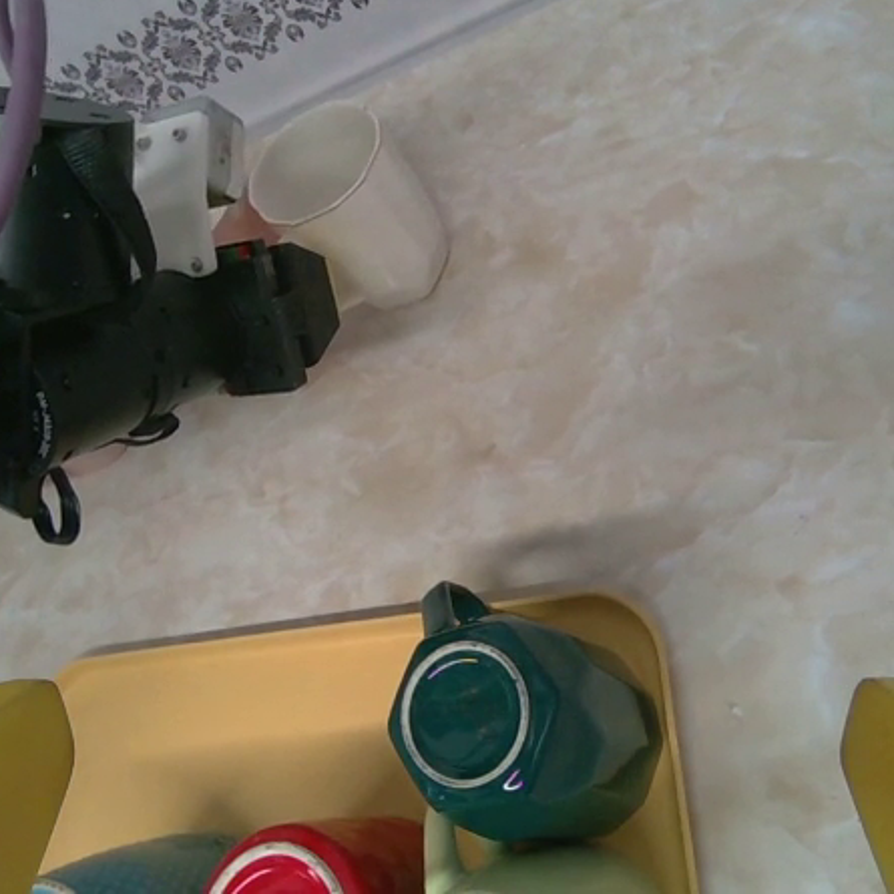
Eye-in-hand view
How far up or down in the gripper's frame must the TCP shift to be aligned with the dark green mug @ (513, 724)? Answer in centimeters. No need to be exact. down: 13 cm
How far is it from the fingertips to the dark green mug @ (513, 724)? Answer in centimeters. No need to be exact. 17 cm
